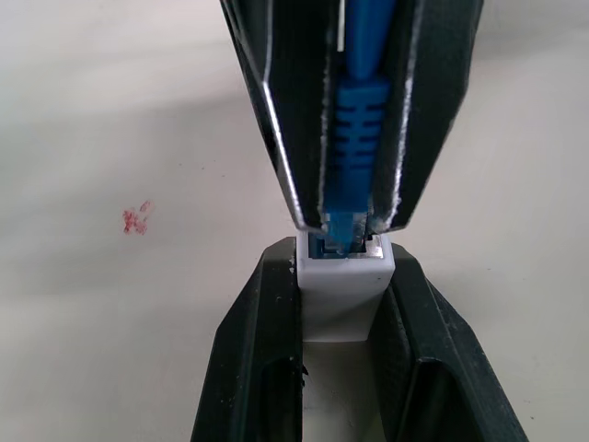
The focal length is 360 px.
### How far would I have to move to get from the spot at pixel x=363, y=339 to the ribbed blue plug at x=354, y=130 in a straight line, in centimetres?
~5.0 cm

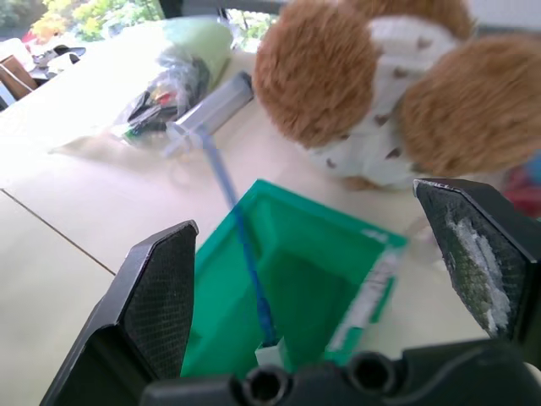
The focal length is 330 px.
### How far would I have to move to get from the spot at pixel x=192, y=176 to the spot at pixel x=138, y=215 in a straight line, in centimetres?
~7.9 cm

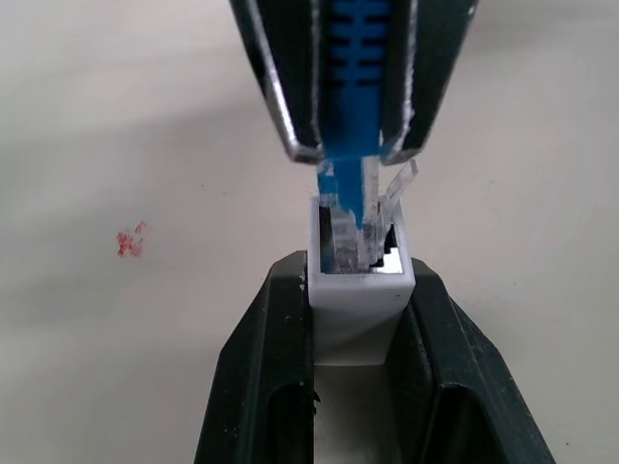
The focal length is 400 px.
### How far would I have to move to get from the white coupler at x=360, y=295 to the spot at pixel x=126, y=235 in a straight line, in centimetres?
~8.2 cm

